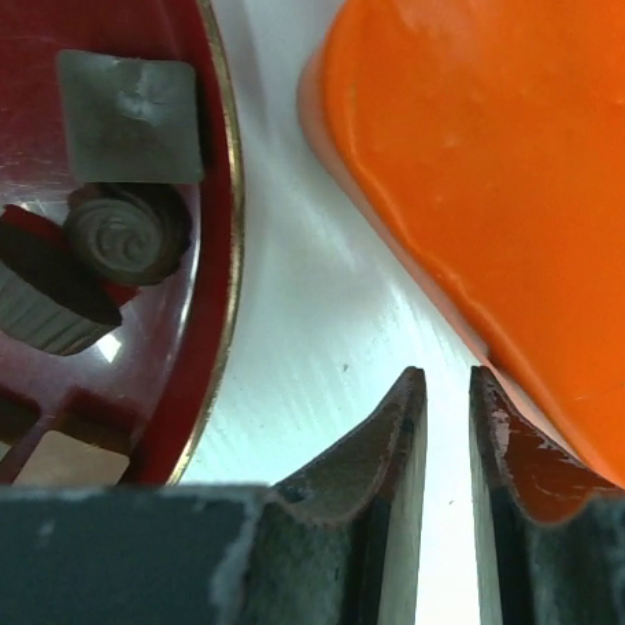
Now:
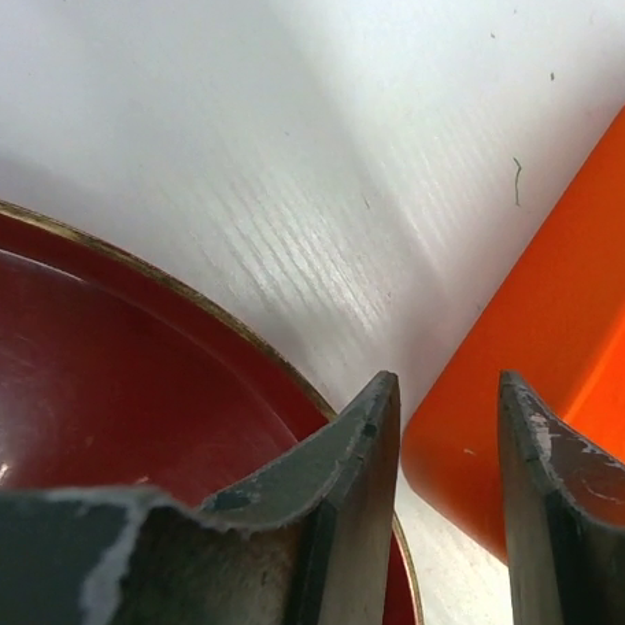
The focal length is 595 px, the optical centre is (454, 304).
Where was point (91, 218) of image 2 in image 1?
out of view
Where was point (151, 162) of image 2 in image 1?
out of view
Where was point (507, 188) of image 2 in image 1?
out of view
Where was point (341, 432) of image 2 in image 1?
on the gripper
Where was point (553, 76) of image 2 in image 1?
out of view
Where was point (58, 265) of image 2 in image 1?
out of view
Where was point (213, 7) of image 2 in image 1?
out of view
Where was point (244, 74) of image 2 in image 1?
out of view
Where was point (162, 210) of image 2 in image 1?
out of view
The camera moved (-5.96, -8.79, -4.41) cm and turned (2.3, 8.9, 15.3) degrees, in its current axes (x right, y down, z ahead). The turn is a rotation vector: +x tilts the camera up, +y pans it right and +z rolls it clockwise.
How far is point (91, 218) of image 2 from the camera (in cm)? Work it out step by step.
Same point in image 1: out of view, so can't triangulate
Depth by eye ≈ 14.3 cm
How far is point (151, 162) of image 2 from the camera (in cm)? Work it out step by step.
Same point in image 1: out of view, so can't triangulate
Depth by eye ≈ 14.8 cm
